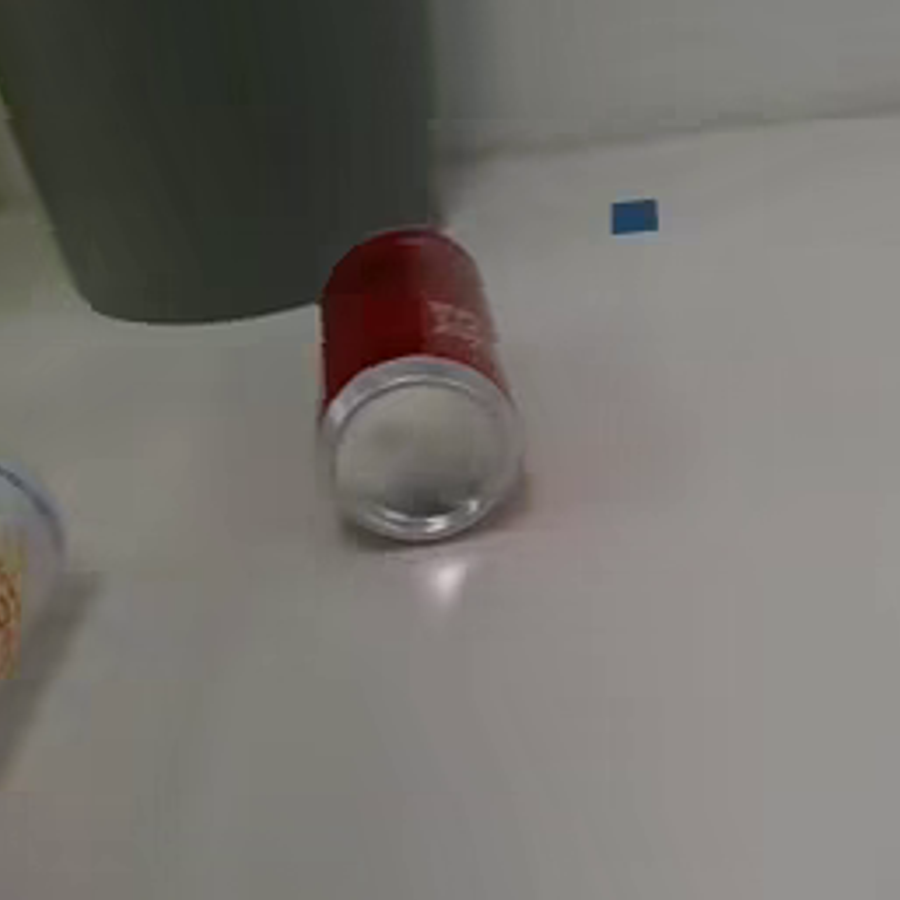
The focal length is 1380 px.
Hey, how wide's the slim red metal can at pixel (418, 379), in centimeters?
About 4.7 centimeters
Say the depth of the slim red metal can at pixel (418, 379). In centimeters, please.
About 34.0 centimeters
